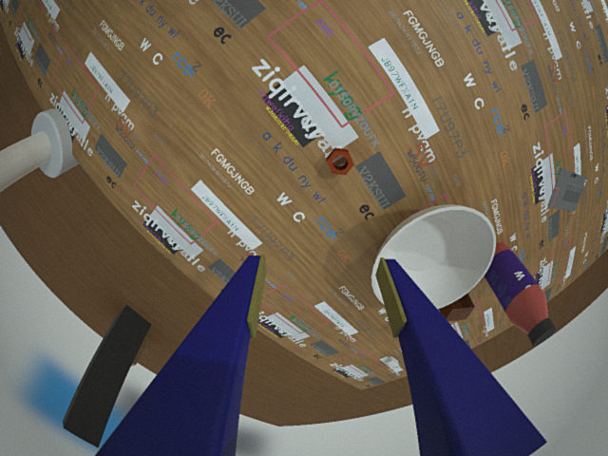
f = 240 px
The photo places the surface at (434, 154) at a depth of 18.3 cm.
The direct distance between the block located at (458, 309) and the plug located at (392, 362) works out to 17.4 cm.
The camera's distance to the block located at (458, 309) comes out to 25.5 cm.
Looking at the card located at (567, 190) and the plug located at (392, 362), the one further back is the plug.
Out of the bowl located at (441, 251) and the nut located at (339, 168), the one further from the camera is the bowl.
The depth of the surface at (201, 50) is 14.6 cm.
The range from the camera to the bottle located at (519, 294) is 17.0 cm.
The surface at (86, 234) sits 148.5 cm from the camera.
